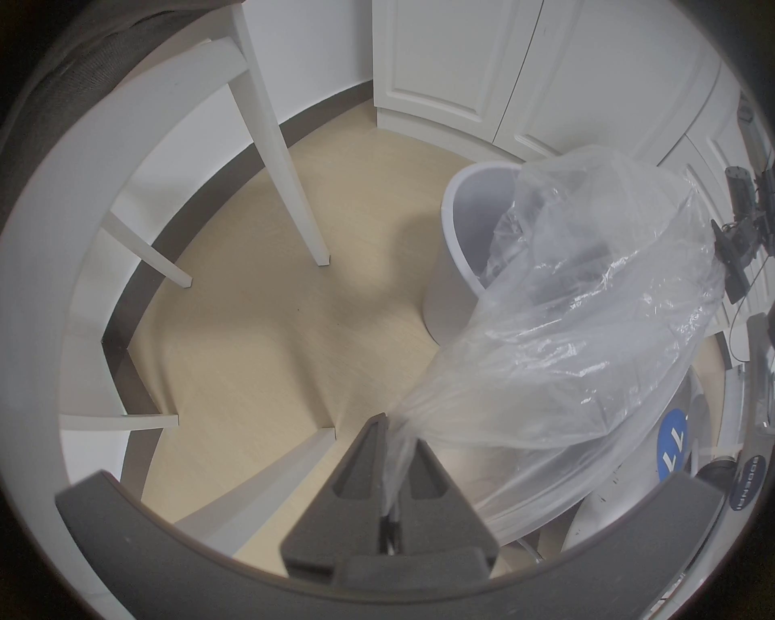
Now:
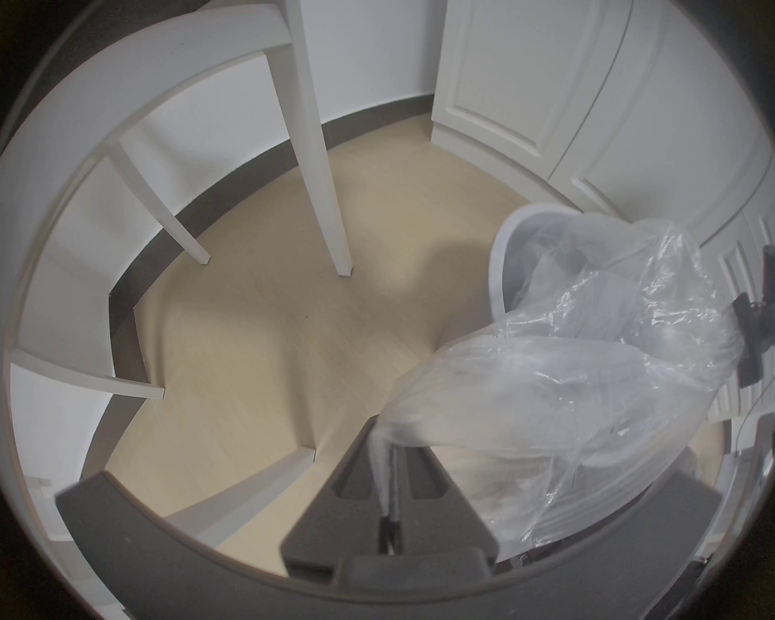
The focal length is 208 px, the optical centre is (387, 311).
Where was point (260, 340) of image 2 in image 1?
[259, 342]
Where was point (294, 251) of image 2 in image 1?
[272, 253]
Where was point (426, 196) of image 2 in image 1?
[383, 178]
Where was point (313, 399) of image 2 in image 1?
[321, 381]
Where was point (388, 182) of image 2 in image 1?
[345, 172]
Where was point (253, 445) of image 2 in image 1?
[276, 441]
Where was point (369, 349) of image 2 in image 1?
[361, 324]
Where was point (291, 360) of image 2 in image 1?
[292, 351]
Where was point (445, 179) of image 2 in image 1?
[398, 159]
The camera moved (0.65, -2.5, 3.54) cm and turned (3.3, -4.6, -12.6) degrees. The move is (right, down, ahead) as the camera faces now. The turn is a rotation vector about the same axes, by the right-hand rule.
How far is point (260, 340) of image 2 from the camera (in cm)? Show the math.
In image 1: (259, 342)
Lens distortion: too large to triangulate
Depth ≈ 34.7 cm
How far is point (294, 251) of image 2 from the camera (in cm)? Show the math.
In image 1: (272, 253)
Lens distortion: too large to triangulate
Depth ≈ 41.6 cm
